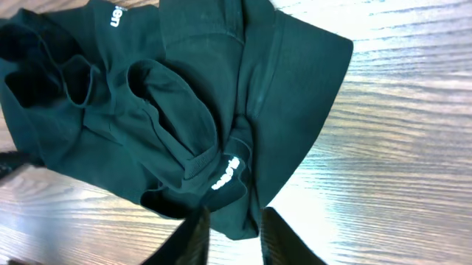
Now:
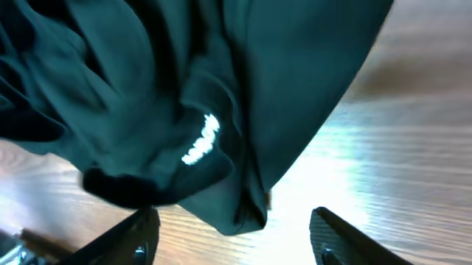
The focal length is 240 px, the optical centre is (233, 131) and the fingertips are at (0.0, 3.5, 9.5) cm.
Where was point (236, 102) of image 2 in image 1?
[251, 153]
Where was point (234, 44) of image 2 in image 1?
[251, 123]
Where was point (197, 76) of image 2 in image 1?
[232, 140]
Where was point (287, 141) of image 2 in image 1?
[277, 177]
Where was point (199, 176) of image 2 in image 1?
[221, 197]
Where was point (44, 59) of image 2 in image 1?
[120, 117]
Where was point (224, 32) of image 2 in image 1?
[246, 117]
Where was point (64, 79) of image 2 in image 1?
[134, 130]
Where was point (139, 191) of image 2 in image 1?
[177, 206]
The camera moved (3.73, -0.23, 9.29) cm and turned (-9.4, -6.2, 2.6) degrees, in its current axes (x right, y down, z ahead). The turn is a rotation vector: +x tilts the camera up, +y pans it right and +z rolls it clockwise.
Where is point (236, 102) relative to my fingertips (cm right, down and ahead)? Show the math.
Match in image 1: (251, 153)
Lens distortion: small
With the camera's turn undone = (251, 153) rotated by (9.4, 6.2, -2.6) degrees = (278, 112)
Parallax in x = 278 - 236 = 42 px
Pixels from centre = 278 - 233 = 45 px
Depth = (focal length * move right - pixels from centre * move ahead) / parallax = (240 * 3.73 - 45 * 9.29) / 42 = (895.2 - 418.05) / 42 = 477.15 / 42 = 11.4 cm
Right of the camera = (x - centre x) * depth / focal length = (236 - 233) * 11.4 / 240 = 0.1 cm
Down from the camera = (y - centre y) * depth / focal length = (102 - 131) * 11.4 / 240 = -1.4 cm
From the fingertips = (right, down, depth) - fingertips = (0.1, -1.4, 11.4) - (0.0, 3.5, 9.5) = (0.1, -4.9, 1.9) cm
Would closing now pinch that exact spot? no
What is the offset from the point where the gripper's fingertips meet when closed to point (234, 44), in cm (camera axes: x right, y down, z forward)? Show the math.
Match in image 1: (251, 123)
Lens distortion: small
With the camera's turn undone = (251, 123) rotated by (9.4, 6.2, -2.6) degrees = (277, 81)
Parallax in x = 277 - 234 = 43 px
Pixels from centre = 277 - 233 = 44 px
Depth = (focal length * move right - pixels from centre * move ahead) / parallax = (240 * 3.73 - 44 * 9.29) / 43 = (895.2 - 408.76) / 43 = 486.44 / 43 = 11.3 cm
Right of the camera = (x - centre x) * depth / focal length = (234 - 233) * 11.3 / 240 = 0.0 cm
Down from the camera = (y - centre y) * depth / focal length = (44 - 131) * 11.3 / 240 = -4.1 cm
From the fingertips = (right, down, depth) - fingertips = (0.0, -4.1, 11.3) - (0.0, 3.5, 9.5) = (0.0, -7.6, 1.8) cm
Would closing now pinch that exact spot? no
